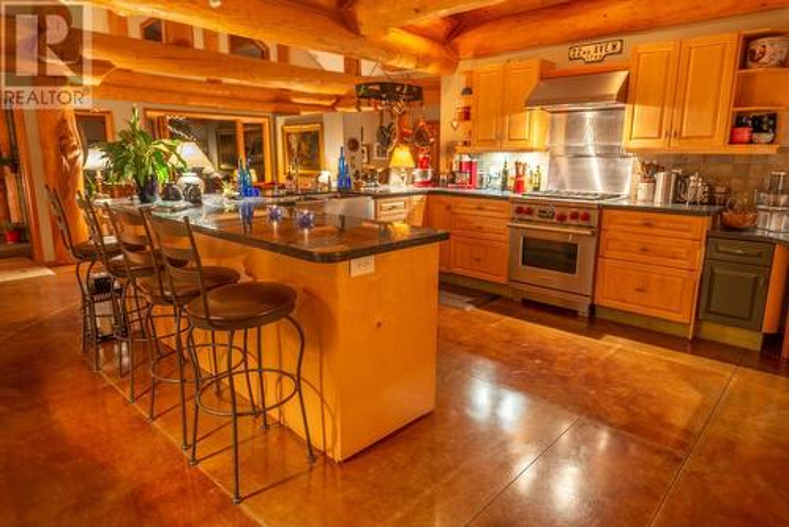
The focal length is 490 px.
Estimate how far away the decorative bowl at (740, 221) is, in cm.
354.9
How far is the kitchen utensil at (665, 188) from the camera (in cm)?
403.5
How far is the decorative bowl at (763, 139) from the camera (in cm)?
357.2
